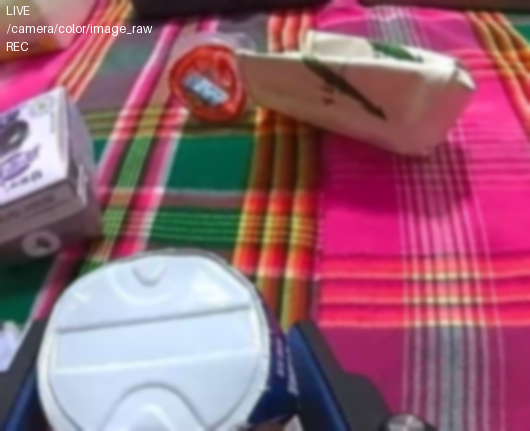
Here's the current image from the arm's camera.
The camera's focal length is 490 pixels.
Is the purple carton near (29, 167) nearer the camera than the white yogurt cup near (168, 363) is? No.
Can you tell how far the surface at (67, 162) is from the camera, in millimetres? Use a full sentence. In camera coordinates, the surface at (67, 162) has a depth of 178 millimetres.
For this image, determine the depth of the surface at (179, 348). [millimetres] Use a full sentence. The range from the camera to the surface at (179, 348) is 89 millimetres.
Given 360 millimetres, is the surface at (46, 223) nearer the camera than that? Yes.
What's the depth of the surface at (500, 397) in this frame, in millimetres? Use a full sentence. From the lens, the surface at (500, 397) is about 133 millimetres away.
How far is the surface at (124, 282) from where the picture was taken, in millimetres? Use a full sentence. The surface at (124, 282) is at a depth of 100 millimetres.
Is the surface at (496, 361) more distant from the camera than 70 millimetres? Yes.
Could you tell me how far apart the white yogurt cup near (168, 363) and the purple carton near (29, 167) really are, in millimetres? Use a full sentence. The segment joining the white yogurt cup near (168, 363) and the purple carton near (29, 167) has a length of 126 millimetres.
